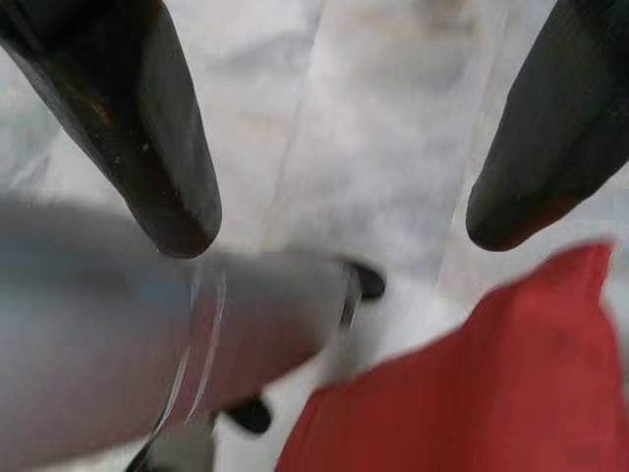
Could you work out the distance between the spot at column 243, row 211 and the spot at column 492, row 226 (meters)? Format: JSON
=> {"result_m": 0.615}
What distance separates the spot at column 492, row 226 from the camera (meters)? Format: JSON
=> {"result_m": 0.092}
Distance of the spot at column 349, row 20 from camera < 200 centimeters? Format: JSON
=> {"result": true}
